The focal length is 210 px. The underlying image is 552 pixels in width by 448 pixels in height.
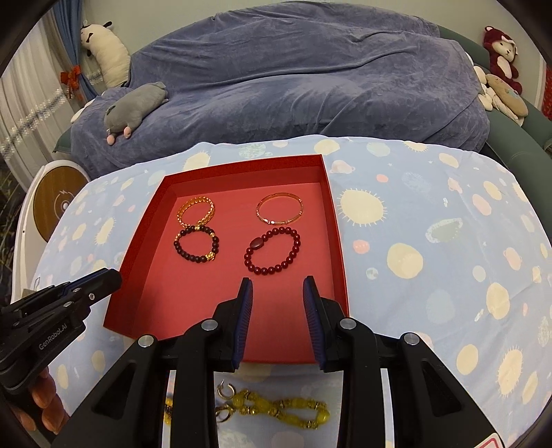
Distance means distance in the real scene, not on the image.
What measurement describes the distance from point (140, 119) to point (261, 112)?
64.8cm

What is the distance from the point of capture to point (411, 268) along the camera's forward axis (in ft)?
0.667

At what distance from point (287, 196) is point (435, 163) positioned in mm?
291

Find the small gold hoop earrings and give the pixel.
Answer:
(225, 388)

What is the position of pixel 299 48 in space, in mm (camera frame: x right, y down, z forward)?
(115, -948, 797)

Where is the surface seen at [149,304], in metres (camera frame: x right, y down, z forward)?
(-0.157, 0.090, 0.219)

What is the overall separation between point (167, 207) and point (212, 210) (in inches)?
3.25

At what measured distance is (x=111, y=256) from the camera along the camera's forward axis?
0.279 m

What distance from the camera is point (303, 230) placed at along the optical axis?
0.838ft

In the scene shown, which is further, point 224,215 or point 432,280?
point 224,215

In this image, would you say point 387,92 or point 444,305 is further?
point 387,92

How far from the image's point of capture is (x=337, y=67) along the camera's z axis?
0.817m

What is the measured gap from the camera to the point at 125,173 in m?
0.444

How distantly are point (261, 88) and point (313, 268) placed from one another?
85.2cm

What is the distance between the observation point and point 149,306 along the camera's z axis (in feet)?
0.716

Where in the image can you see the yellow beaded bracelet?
(276,408)

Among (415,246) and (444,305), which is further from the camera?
(415,246)

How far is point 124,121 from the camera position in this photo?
2.463 ft

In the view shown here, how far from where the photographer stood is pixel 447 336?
149 mm
